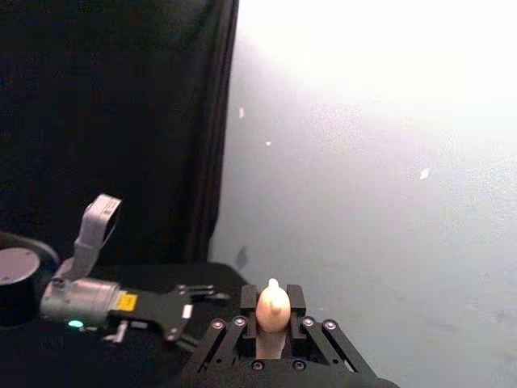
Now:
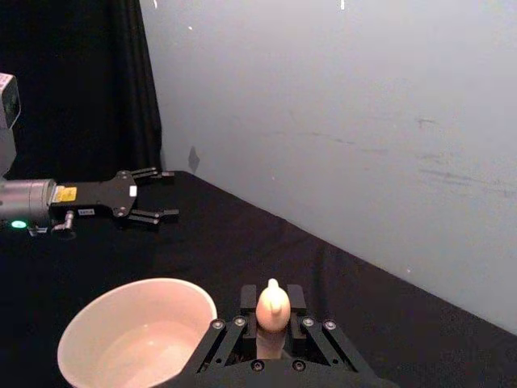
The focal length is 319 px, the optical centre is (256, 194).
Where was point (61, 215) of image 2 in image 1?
[115, 322]
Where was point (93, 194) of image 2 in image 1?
[150, 307]
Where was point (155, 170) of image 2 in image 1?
[211, 289]
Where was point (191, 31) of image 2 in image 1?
[268, 147]
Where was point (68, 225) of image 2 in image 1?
[119, 339]
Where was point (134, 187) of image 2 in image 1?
[188, 306]
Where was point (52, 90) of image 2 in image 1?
[133, 170]
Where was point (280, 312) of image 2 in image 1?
moved
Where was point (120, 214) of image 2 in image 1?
[170, 338]
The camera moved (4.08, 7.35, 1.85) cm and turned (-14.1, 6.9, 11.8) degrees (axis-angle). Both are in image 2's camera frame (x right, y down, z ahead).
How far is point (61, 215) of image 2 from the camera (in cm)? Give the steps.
Same point in image 1: (115, 322)
Lens distortion: small
Corrected for the turn = (115, 322) rotated by (14.1, -6.9, -11.8) degrees = (101, 271)
Parallax in y = 271 - 215 = 56 px
Pixels from centre = 271 - 194 = 77 px
Depth = (focal length × move down - pixels from centre × move ahead) / parallax = (319 × 7.35 - 77 × 1.85) / 56 = (2344.65 - 142.45) / 56 = 2202.2 / 56 = 39.3 cm
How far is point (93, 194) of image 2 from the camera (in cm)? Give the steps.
Same point in image 1: (150, 307)
Lens distortion: small
Corrected for the turn = (150, 307) rotated by (14.1, -6.9, -11.8) degrees = (131, 250)
Parallax in y = 250 - 194 = 56 px
Pixels from centre = 250 - 194 = 56 px
Depth = (focal length × move down - pixels from centre × move ahead) / parallax = (319 × 7.35 - 56 × 1.85) / 56 = (2344.65 - 103.6) / 56 = 2241.05 / 56 = 40.0 cm
